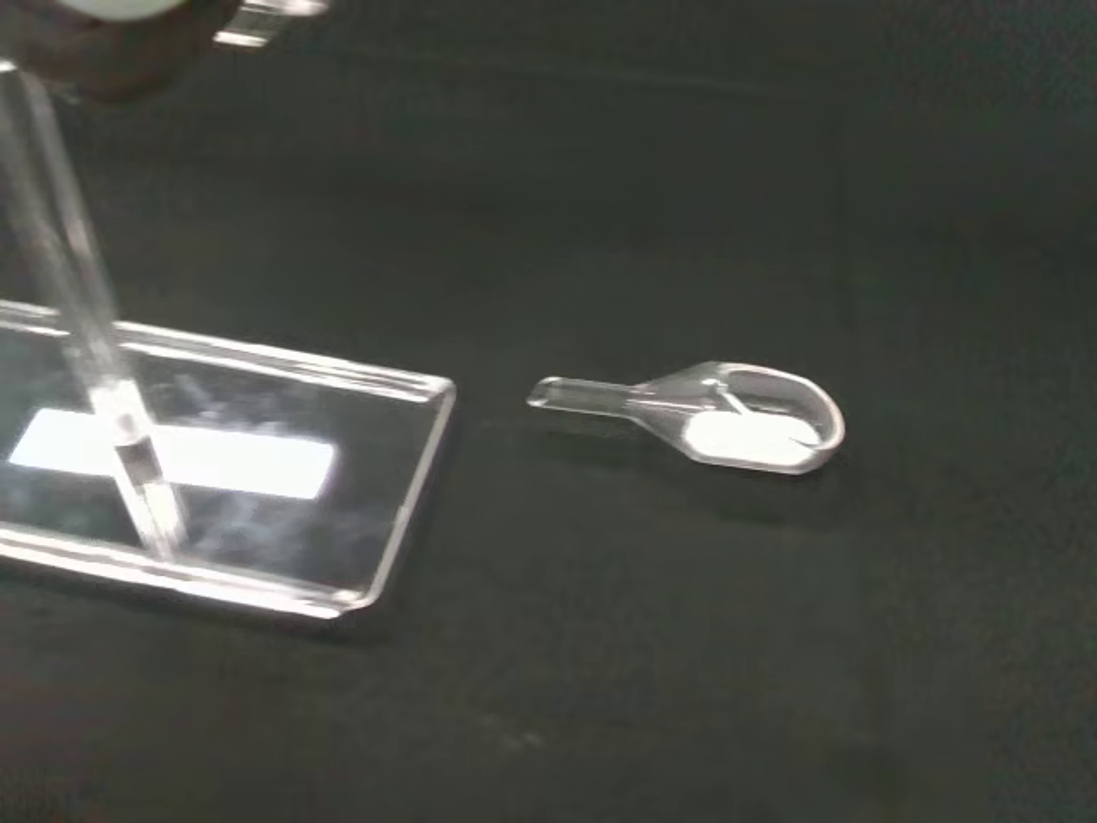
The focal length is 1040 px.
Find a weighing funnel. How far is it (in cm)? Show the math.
Pixel: (737, 417)
Edge pixels: (533, 388), (844, 430)
Apparent size = √((844 - 533)² + (430 - 388)²) = 314 px
Physical size ≈ 10.9 cm
Depth = focal length × physical size / apparent size = 1040 × 10.9 / 314 = 36.1 cm
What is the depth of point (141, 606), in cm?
31.9
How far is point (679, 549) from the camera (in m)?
0.34
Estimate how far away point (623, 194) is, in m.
0.47
